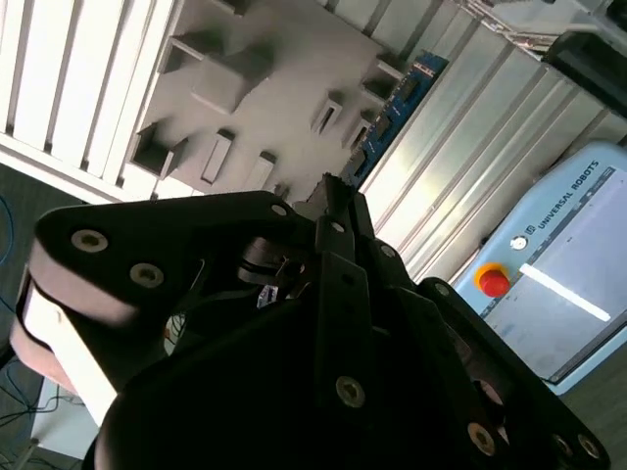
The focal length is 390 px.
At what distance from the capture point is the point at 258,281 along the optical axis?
113mm

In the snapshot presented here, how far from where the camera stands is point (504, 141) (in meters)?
0.390

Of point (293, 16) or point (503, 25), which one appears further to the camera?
point (293, 16)

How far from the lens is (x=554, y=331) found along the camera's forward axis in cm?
47.8

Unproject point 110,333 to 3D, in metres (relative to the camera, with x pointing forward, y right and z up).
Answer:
(0.073, -0.038, -0.019)

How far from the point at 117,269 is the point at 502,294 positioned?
1.396 feet

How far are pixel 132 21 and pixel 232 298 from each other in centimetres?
34.8

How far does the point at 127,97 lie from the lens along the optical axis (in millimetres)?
383

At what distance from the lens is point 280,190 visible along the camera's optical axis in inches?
16.32

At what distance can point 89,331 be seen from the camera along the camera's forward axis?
0.072 meters

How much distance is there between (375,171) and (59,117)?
334 mm

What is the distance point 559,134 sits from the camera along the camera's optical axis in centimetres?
38.4

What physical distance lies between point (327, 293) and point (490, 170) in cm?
37.4

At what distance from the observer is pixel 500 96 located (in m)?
0.369

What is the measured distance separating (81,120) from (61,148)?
0.043 meters

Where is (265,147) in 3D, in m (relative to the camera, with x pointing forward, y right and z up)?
(0.396, -0.048, 0.086)

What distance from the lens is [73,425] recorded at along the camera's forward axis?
1.807m

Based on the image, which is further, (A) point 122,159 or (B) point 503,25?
(A) point 122,159

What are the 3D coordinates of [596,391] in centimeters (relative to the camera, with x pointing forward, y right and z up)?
(182.9, 135.3, -76.0)

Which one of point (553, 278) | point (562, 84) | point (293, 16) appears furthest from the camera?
point (553, 278)

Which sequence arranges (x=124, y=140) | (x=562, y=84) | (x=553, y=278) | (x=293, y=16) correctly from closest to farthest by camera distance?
1. (x=293, y=16)
2. (x=562, y=84)
3. (x=124, y=140)
4. (x=553, y=278)

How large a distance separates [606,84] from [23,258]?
1.865 m

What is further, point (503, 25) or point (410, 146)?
point (410, 146)
